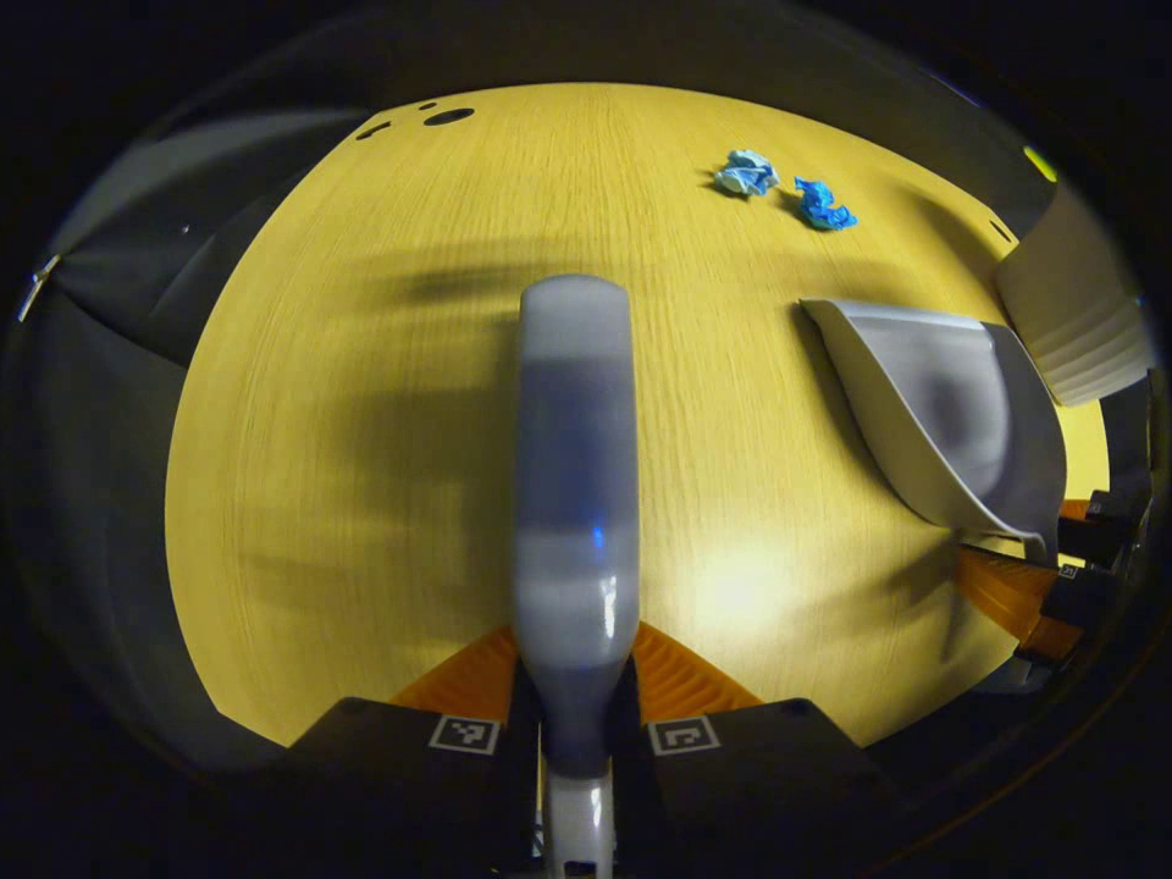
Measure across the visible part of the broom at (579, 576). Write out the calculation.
Real size ≈ 3.6 cm
Edge pixels: (513, 576), (639, 576)
Size in the image = 639 − 513 = 126 px
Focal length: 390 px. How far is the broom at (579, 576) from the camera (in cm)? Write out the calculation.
Depth = focal length × real size / size in the image = 390 × 3.6 / 126 = 11.1 cm
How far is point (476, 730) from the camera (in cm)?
6.1
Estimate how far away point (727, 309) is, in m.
0.173
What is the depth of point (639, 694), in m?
0.084
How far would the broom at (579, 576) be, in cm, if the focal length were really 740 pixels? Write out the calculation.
Depth = focal length × real size / size in the image = 740 × 3.6 / 126 = 21.1 cm
